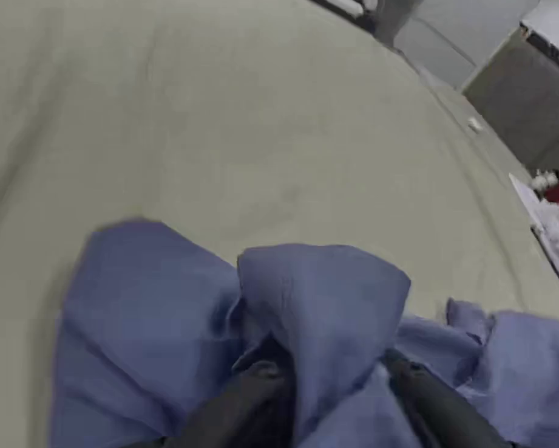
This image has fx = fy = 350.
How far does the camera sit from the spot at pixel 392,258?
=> approx. 10.7 inches
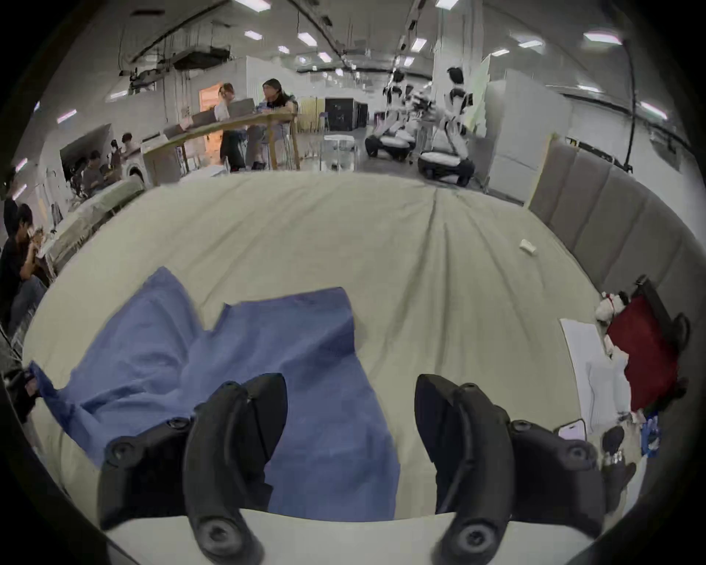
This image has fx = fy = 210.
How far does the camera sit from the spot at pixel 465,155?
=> approx. 79.8 inches
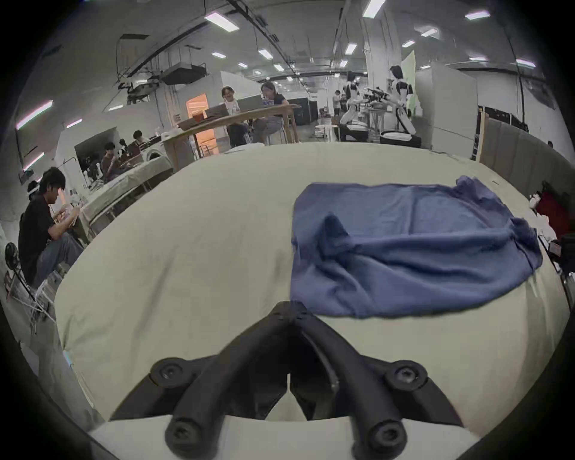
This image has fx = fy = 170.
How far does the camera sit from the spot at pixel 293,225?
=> approx. 11.0 inches
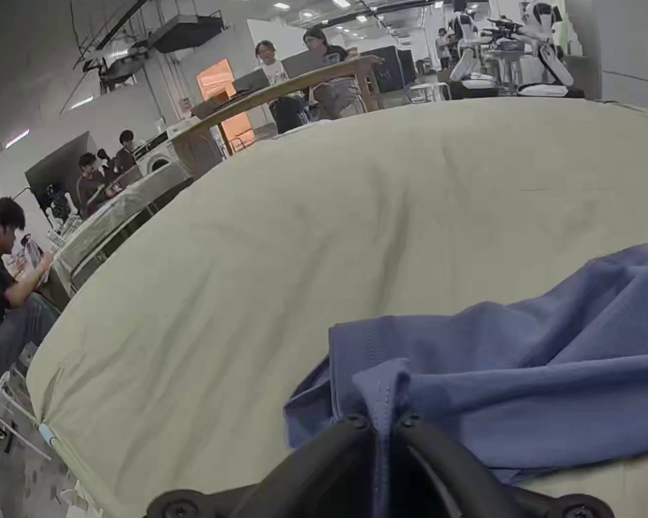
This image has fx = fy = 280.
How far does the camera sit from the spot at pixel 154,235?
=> approx. 23.5 inches
